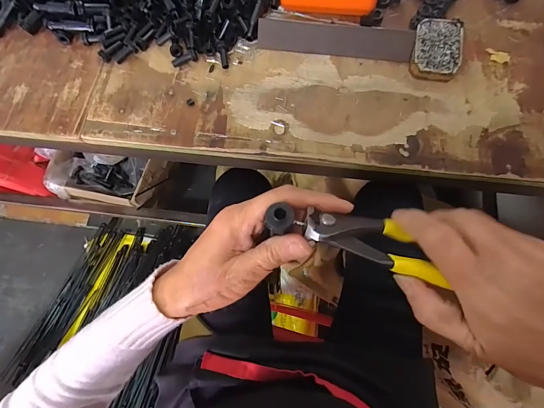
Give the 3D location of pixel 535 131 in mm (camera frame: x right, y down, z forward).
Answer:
(331, -91, 393)

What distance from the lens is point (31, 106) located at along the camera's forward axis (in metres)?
0.45

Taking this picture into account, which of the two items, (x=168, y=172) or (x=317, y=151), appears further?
(x=168, y=172)

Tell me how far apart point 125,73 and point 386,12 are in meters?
0.40

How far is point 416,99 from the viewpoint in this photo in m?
0.42

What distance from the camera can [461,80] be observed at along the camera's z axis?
0.42 m

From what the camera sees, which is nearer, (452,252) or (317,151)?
(452,252)

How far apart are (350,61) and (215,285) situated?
0.37 m

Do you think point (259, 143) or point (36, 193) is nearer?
point (259, 143)

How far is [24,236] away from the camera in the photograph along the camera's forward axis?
1.15 meters

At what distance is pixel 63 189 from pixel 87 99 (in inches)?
25.03

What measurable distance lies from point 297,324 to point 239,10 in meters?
0.88

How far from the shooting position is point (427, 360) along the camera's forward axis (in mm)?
484

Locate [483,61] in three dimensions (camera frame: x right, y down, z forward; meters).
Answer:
(0.288, -0.194, 0.425)

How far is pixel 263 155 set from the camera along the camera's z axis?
16.50 inches

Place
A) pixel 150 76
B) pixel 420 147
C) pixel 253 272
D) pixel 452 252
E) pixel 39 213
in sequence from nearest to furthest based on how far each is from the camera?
pixel 452 252, pixel 253 272, pixel 420 147, pixel 150 76, pixel 39 213

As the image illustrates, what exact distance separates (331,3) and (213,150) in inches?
10.97

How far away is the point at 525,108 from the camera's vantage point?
0.40 m

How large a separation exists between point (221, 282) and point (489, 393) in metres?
0.52

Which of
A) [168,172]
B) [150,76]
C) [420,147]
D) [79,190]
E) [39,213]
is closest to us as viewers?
[420,147]

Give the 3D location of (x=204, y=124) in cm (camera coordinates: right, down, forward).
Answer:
(-9.3, -11.0, 43.1)

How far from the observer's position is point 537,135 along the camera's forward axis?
15.42 inches

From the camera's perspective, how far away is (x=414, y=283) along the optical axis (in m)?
0.20
